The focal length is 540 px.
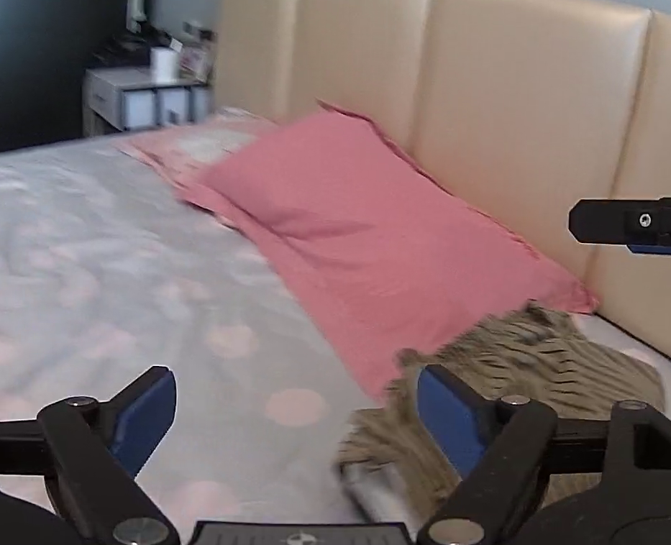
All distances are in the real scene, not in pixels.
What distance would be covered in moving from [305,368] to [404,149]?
633mm

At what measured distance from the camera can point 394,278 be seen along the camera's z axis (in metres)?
0.78

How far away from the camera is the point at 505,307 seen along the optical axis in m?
0.74

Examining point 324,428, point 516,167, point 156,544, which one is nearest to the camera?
point 156,544

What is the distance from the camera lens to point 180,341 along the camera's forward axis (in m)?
0.68

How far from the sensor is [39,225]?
3.035 feet

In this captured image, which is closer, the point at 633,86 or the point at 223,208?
the point at 633,86

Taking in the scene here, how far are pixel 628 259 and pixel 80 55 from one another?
2.27 m

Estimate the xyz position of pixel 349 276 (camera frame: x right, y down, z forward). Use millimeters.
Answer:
(21, 6, 809)

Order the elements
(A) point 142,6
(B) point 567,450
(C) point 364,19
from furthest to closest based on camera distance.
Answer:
(A) point 142,6 > (C) point 364,19 > (B) point 567,450

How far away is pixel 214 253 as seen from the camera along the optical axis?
2.996 feet

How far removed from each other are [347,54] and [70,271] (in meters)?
0.80

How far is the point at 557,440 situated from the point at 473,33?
99.9cm

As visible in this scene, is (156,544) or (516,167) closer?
(156,544)

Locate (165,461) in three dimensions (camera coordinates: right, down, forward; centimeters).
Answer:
(-16.9, 19.2, 50.1)

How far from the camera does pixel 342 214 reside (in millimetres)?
888

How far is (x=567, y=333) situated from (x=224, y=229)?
0.69 m

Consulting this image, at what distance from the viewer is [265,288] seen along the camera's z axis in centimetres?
82.7

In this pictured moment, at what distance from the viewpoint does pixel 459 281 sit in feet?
2.50

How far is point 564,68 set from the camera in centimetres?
81.5

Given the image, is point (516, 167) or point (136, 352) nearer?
point (136, 352)

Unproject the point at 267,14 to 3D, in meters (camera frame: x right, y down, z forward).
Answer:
(-0.188, -0.735, 1.399)

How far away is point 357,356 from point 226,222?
0.45m
